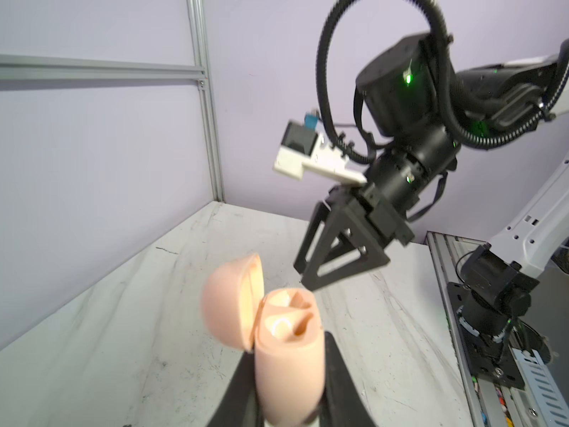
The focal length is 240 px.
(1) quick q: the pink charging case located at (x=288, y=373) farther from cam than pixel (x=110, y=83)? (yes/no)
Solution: No.
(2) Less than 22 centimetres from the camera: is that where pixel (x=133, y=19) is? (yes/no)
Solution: No.
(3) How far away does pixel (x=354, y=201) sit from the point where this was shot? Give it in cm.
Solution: 21.2 centimetres or so.
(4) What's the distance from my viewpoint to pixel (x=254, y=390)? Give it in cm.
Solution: I'd say 6.9 centimetres.
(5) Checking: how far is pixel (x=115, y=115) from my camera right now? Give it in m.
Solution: Looks like 0.535 metres.
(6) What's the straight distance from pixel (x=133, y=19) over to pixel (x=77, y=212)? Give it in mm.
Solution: Around 405 millimetres, point to point.
